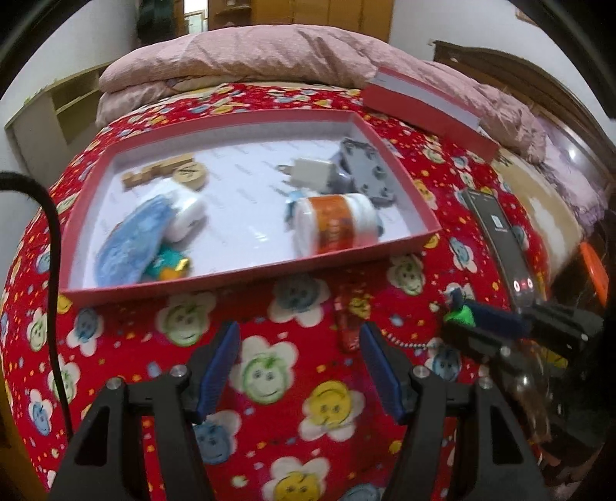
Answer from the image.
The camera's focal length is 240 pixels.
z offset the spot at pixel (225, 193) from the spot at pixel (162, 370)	66 mm
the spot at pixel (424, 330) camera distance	144 mm
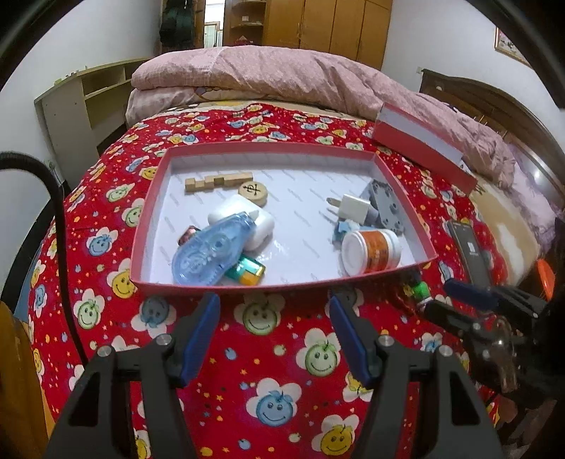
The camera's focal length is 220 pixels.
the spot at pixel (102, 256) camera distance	166 mm
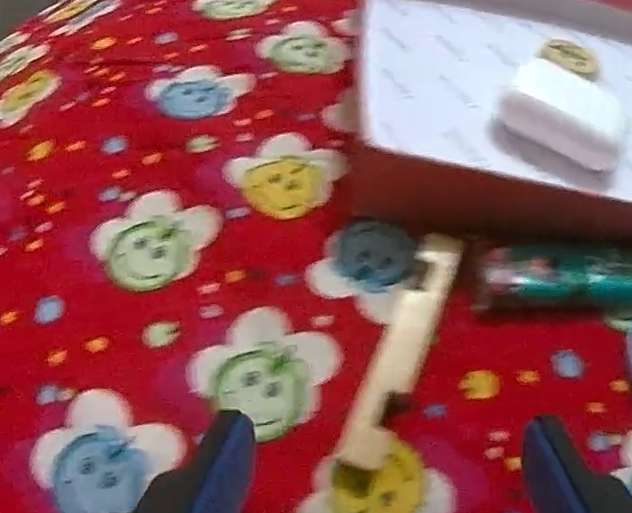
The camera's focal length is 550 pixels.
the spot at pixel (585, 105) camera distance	194 mm
